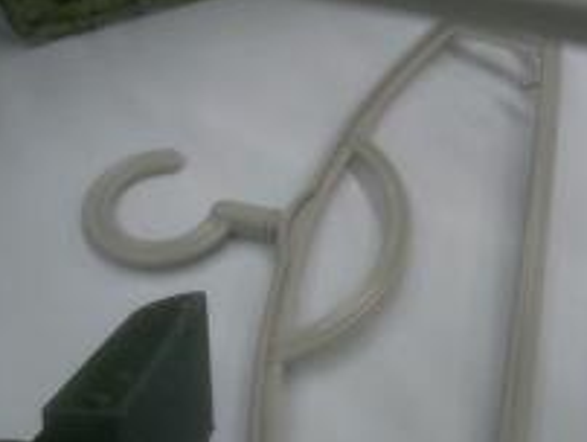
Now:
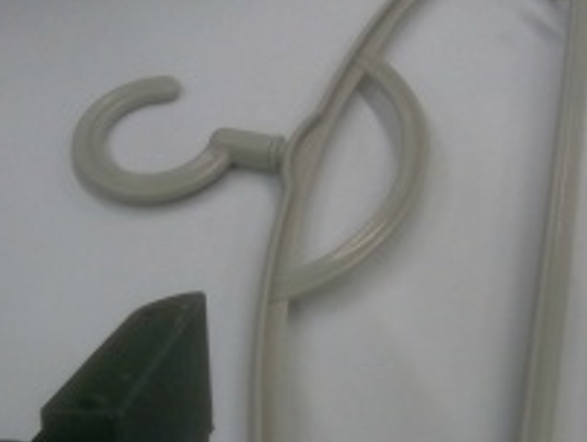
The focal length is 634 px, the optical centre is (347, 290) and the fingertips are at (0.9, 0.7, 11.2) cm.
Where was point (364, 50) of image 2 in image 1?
[354, 130]
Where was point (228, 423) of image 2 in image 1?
out of view
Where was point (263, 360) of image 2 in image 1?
[259, 419]
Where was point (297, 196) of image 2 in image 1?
[292, 264]
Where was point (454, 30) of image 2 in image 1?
[435, 113]
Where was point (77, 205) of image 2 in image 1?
[84, 268]
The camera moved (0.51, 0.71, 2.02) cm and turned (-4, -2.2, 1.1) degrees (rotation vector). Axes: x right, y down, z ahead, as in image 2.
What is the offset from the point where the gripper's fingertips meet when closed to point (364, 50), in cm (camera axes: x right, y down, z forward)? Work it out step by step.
In image 1: (354, 130)
Lens distortion: small
Corrected for the turn = (354, 130) rotated by (4, 2.2, -1.1) degrees = (375, 81)
Parallax in y = 81 − 50 = 31 px
Pixels from centre = 81 − 290 = -209 px
Depth = (focal length × move down − pixels from centre × move ahead) ÷ parallax = (634 × 0.71 − (-209) × 2.02) ÷ 31 = (450.14 − (-422.18)) ÷ 31 = 872.32 ÷ 31 = 28.1 cm
Right of the camera = (x − centre x) × depth ÷ focal length = (364 − 347) × 28.1 ÷ 634 = 0.8 cm
Down from the camera = (y − centre y) × depth ÷ focal length = (50 − 290) × 28.1 ÷ 634 = -10.6 cm
Offset = (right, down, depth) − fingertips = (0.8, -10.6, 28.1) − (0.9, 0.7, 11.2) = (-0.1, -11.3, 16.9) cm
Would closing now pinch that exact spot? no
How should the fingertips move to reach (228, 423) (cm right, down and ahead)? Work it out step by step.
In image 1: out of view, so can't triangulate
Estimated depth ≈ 19.3 cm
Right of the camera = (x − centre x) × depth ÷ focal length = (228 − 347) × 19.3 ÷ 634 = -3.6 cm
Down from the camera = (y − centre y) × depth ÷ focal length = (423 − 290) × 19.3 ÷ 634 = 4.0 cm
Offset = (right, down, depth) − fingertips = (-3.6, 4.0, 19.3) − (0.9, 0.7, 11.2) = (-4.5, 3.3, 8.1) cm
Would closing now pinch that exact spot? no
